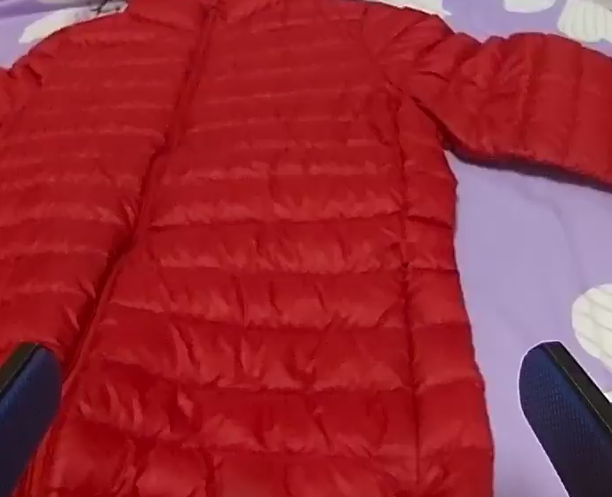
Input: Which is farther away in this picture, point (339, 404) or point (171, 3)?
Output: point (171, 3)
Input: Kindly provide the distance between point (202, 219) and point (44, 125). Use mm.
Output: 196mm
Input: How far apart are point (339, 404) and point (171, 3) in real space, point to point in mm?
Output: 454mm
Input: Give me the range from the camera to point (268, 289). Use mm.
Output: 296mm
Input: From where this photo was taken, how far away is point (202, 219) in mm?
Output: 328mm
